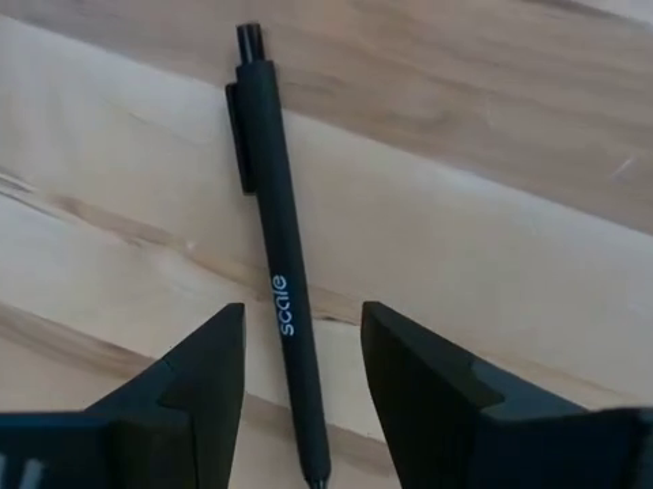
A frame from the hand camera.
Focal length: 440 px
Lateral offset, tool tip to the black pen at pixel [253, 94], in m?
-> 0.014 metres left.
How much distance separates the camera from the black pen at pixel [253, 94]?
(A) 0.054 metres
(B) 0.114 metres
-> B
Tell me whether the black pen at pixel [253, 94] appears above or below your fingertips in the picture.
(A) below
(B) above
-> B
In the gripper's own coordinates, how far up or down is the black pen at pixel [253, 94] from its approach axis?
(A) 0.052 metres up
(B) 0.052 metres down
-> A
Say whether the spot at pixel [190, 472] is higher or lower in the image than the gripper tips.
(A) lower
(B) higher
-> A
